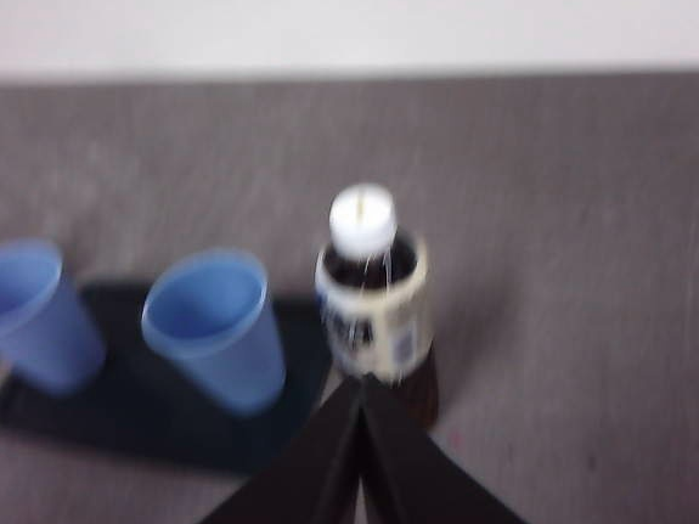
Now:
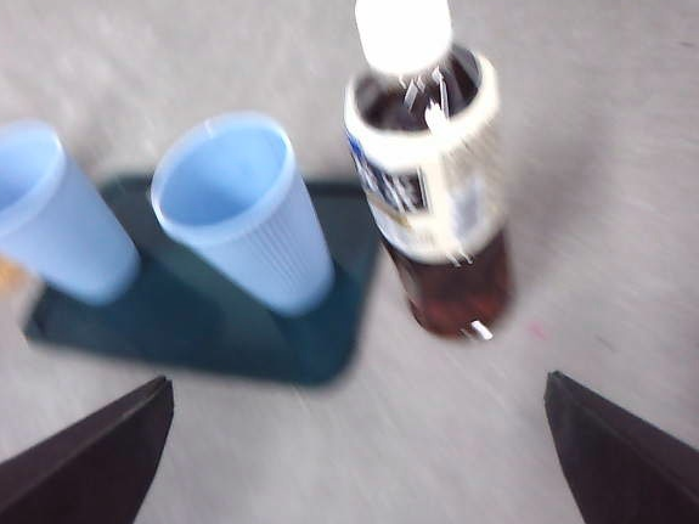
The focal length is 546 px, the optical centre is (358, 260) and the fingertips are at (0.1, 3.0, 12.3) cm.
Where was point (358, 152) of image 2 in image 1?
[325, 301]
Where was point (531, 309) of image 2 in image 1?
[451, 419]
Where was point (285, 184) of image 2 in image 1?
[257, 313]
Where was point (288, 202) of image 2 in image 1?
[257, 326]
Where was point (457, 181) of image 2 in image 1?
[395, 329]
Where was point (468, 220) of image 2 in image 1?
[401, 356]
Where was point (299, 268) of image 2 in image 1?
[258, 378]
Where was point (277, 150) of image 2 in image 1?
[254, 282]
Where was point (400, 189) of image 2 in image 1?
[353, 331]
